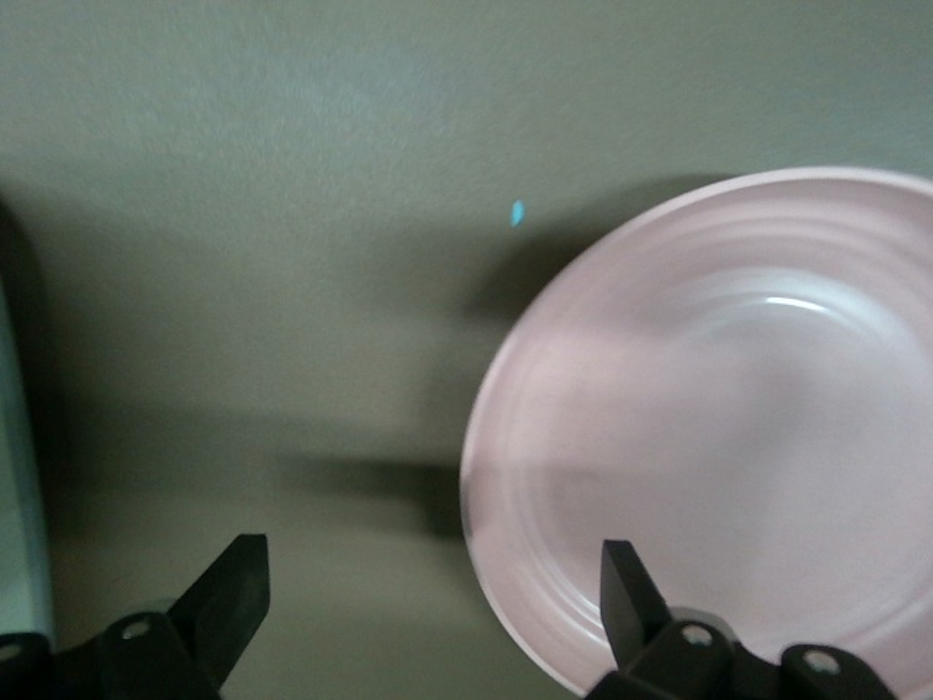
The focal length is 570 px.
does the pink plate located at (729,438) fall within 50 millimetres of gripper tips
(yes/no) No
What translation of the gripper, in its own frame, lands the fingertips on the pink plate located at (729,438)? 102 millimetres to the right, then 30 millimetres up, then 39 millimetres forward
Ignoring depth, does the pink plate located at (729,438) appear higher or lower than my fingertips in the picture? Higher
